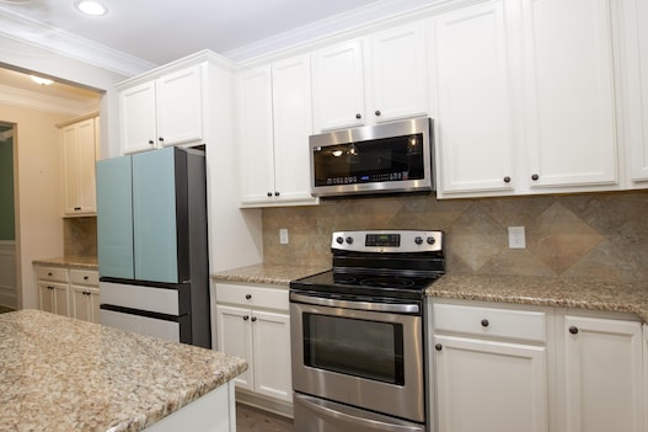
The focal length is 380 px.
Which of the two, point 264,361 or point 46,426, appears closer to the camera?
point 46,426

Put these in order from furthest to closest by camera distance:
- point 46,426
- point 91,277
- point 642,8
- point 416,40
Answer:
1. point 91,277
2. point 416,40
3. point 642,8
4. point 46,426

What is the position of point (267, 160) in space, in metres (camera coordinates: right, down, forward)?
(-0.41, -0.39, 2.68)

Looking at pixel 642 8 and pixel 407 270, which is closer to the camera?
pixel 642 8

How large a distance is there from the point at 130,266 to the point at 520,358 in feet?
7.88

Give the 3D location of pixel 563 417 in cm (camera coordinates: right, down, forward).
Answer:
(101, 86, 167)

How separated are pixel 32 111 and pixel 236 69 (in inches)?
111

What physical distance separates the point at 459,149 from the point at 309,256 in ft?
4.35

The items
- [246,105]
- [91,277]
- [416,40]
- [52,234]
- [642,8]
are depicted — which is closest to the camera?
[642,8]

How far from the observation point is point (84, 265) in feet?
10.9

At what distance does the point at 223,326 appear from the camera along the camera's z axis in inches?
98.9

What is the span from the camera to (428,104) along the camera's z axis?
216 cm

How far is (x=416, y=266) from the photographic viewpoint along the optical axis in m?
2.36

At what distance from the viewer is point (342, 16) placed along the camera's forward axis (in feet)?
8.77

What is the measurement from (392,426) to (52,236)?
13.7 ft

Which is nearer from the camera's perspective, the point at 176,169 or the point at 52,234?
the point at 176,169

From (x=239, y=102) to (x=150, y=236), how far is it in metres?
1.17

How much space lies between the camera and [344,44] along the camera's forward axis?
239 centimetres

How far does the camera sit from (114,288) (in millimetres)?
2653

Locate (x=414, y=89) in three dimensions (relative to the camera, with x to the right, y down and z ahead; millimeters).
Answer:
(510, -718, 2199)

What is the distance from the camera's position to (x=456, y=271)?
236cm

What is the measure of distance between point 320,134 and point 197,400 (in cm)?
184

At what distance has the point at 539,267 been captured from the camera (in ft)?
7.19
